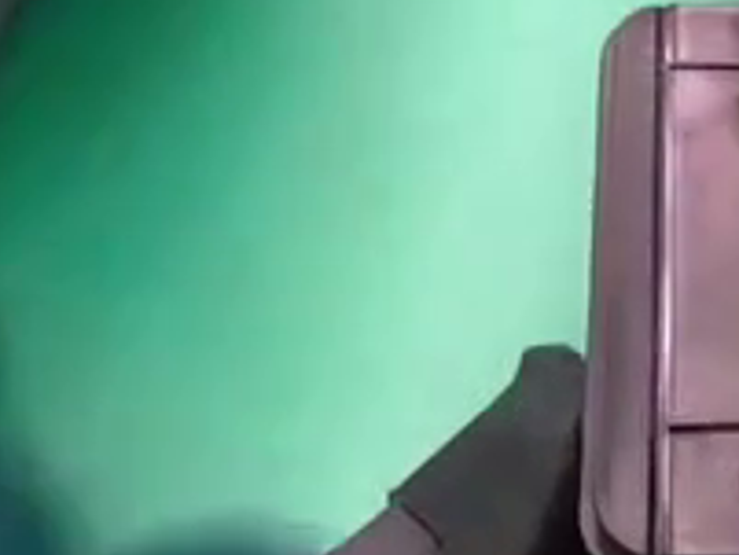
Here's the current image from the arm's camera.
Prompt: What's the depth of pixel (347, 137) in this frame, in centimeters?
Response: 28.5

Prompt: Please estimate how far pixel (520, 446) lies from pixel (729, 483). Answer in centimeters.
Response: 1.5

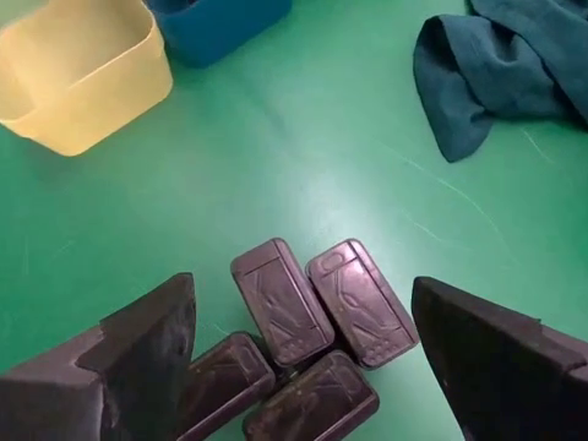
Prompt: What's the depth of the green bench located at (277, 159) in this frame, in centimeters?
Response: 30.4

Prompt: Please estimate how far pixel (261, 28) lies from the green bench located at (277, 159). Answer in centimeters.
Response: 12.2

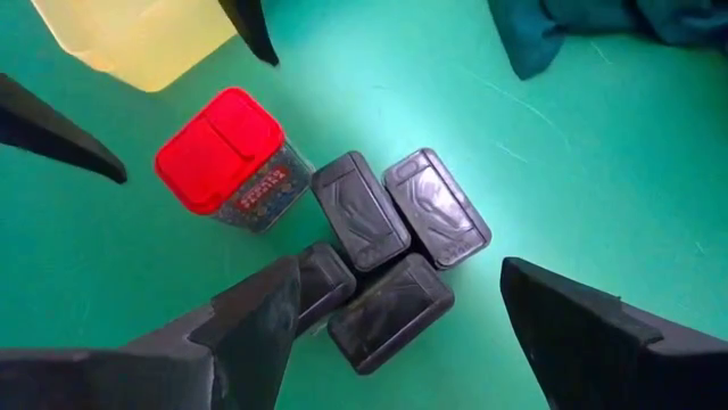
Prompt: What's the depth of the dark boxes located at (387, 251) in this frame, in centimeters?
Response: 17.7

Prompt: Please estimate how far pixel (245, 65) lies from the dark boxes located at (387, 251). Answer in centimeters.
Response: 21.5

